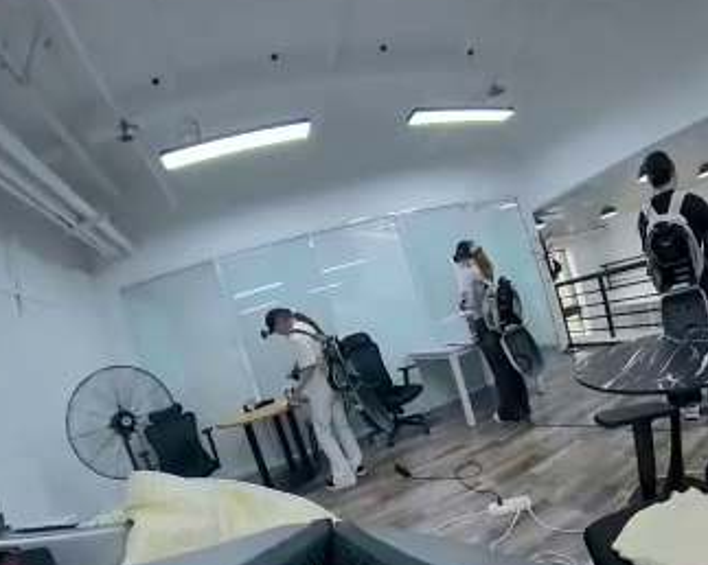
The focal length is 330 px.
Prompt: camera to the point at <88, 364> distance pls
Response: approximately 2.98 meters

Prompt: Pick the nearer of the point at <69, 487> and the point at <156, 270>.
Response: the point at <69, 487>

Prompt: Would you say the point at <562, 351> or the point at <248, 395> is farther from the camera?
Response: the point at <562, 351>

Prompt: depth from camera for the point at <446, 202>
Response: approximately 5.19 meters

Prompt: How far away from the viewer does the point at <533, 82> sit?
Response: approximately 4.70 meters

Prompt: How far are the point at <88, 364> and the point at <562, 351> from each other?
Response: approximately 6.83 meters

